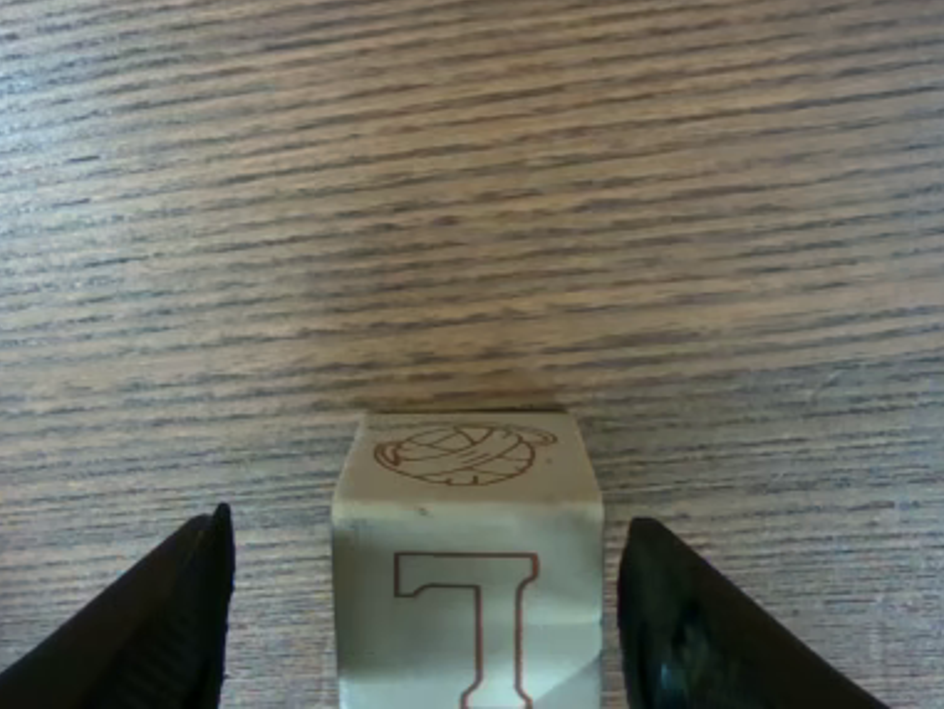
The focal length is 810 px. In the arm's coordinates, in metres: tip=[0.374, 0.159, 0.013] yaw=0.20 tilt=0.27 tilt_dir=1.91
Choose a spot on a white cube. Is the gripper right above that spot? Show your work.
White cube: at (469, 506)
Spot straight below the gripper: (424, 555)
Error right in the picture: about 0.005 m
Error up in the picture: about 0.009 m
Picture right, in the arm's axes = (cos(yaw), sin(yaw)) = (cos(0.20), sin(0.20)) = (0.980, 0.199)
Picture up, in the arm's axes = (-sin(yaw), cos(yaw)) = (-0.199, 0.980)
Move = error right * picture right + error up * picture up = 0.005 * (0.980, 0.199) + 0.009 * (-0.199, 0.980) = (0.003, 0.010) m
Target = tip + move = (0.374, 0.159) + (0.003, 0.010) = (0.377, 0.169) m
Length of the move = sqrt(0.003^2 + 0.010^2) = 0.010 m
Lined up (within 0.02 m)? 0.010 < 0.02, so yes
